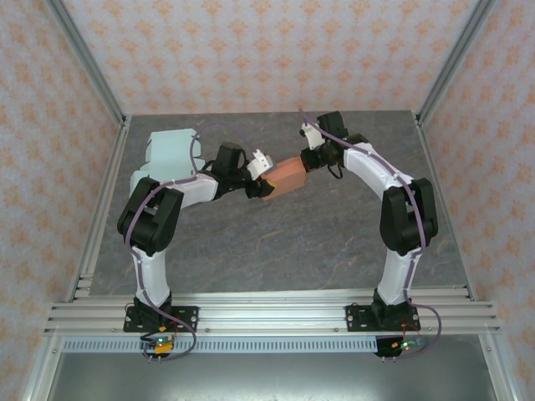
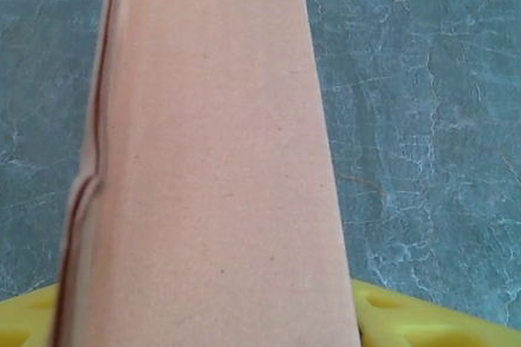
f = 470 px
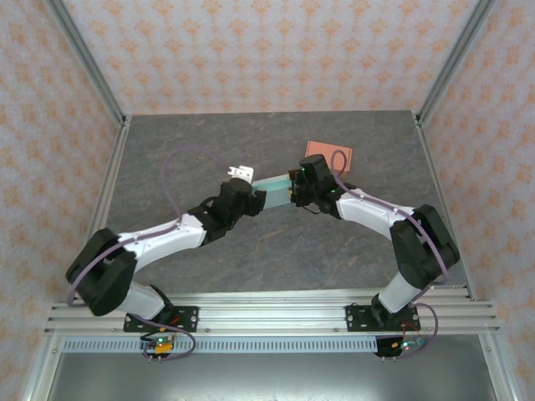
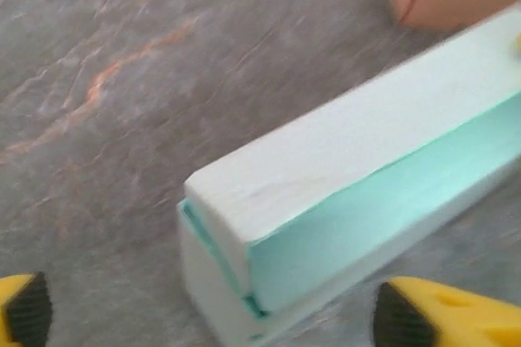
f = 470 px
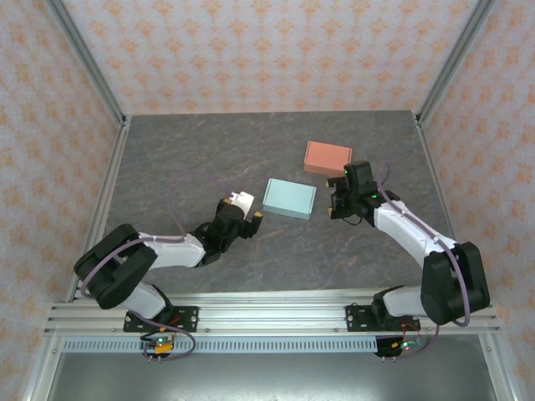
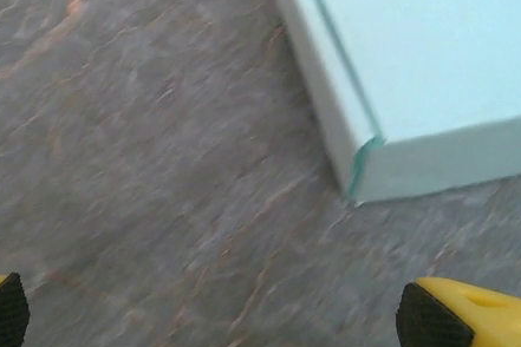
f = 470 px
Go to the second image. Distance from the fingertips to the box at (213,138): 3.4 cm.
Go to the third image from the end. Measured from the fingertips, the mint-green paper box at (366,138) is 6.3 cm away.
